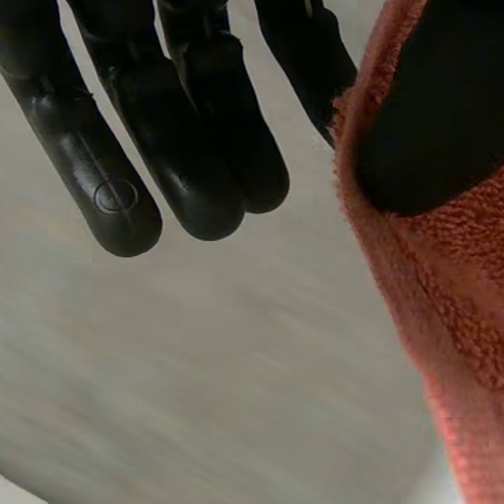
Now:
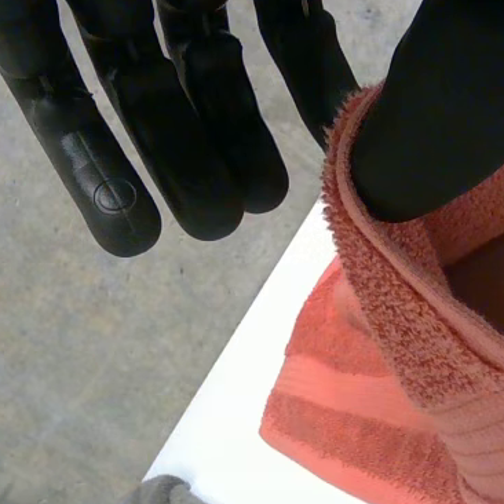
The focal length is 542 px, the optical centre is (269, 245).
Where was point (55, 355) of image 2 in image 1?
[272, 424]
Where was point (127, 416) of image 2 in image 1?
[350, 494]
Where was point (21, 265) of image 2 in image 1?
[234, 325]
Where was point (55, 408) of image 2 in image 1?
[273, 482]
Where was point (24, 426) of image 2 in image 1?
[241, 500]
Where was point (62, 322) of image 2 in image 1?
[279, 388]
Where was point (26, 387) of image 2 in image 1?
[243, 458]
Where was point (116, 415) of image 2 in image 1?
[338, 492]
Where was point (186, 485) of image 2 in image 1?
out of view
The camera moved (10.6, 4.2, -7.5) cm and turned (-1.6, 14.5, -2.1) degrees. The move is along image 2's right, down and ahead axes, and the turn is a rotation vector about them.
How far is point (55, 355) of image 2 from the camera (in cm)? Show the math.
Match in image 1: (272, 424)
Lens distortion: small
With the camera's turn undone = (272, 424) rotated by (1.6, -14.5, 2.1) degrees = (126, 410)
Shift in x = 126 - 55 = 71 px
Pixels from centre = 126 - 269 = -143 px
Depth = (focal length * move right - pixels from centre * move ahead) / shift = (542 * 10.6 - (-143) * (-7.5)) / 71 = (5745.2 - 1072.5) / 71 = 4672.7 / 71 = 65.8 cm
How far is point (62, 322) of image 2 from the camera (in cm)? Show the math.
Match in image 1: (279, 388)
Lens distortion: small
With the camera's turn undone = (279, 388) rotated by (1.6, -14.5, 2.1) degrees = (135, 373)
Shift in x = 135 - 62 = 73 px
Pixels from centre = 135 - 269 = -134 px
Depth = (focal length * move right - pixels from centre * move ahead) / shift = (542 * 10.6 - (-134) * (-7.5)) / 73 = (5745.2 - 1005) / 73 = 4740.2 / 73 = 64.9 cm
